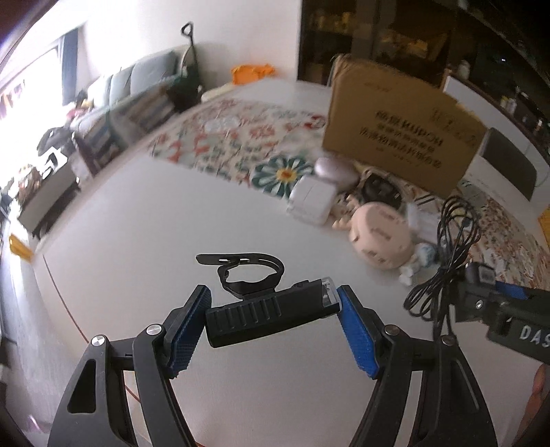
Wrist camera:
For the white table at (155, 223) versus the spot at pixel (323, 80), closer to the camera is the white table at (155, 223).
The black ribbed bike light at (272, 311) appears at a camera distance of 10 cm.
Ranking the strap mount at (248, 272) and the spot at pixel (250, 345) by depth, the farther comes out as the strap mount at (248, 272).
From the camera's viewpoint, the closer of the spot at pixel (446, 280) and the spot at pixel (332, 162) is the spot at pixel (446, 280).
Comparing the spot at pixel (220, 392) and the spot at pixel (337, 154), the smaller distance from the camera belongs to the spot at pixel (220, 392).
